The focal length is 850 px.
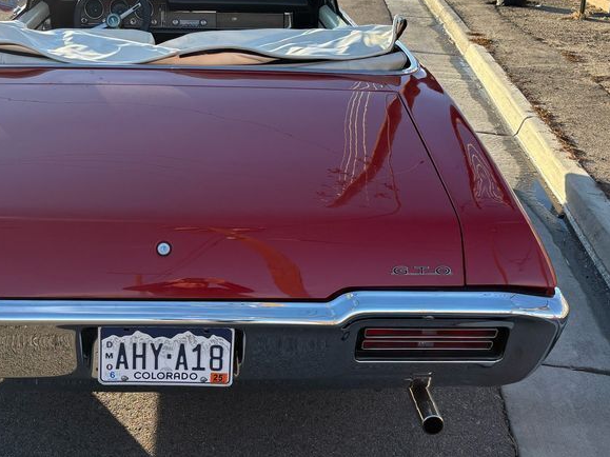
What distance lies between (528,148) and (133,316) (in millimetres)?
4088

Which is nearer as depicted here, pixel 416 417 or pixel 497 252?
pixel 497 252

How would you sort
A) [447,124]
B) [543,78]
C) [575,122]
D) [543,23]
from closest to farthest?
1. [447,124]
2. [575,122]
3. [543,78]
4. [543,23]

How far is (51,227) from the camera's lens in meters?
2.05

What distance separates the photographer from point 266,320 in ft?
6.77

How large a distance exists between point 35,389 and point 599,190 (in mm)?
3302

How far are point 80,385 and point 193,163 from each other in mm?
646

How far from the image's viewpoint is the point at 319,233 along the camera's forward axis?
2.11m

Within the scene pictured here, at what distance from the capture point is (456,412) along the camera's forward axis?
2925 millimetres

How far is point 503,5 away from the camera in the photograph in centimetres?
1105

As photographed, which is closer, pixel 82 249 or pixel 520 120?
pixel 82 249

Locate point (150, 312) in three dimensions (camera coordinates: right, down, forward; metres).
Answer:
(-0.37, 0.20, 2.03)

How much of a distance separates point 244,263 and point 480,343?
0.64 m

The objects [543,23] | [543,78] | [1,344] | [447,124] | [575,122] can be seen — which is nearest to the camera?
[1,344]

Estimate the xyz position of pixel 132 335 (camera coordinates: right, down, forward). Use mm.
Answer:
(-424, 262, 2068)

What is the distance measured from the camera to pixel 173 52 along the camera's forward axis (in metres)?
2.95

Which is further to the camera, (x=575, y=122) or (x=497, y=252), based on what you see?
(x=575, y=122)

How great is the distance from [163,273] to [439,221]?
0.70 metres

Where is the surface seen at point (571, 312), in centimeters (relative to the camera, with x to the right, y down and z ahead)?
(107, 33, 357)

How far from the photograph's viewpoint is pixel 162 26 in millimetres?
4235

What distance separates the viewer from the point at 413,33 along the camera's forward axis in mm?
9789

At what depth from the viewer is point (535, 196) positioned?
15.8ft

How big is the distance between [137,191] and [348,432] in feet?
3.72
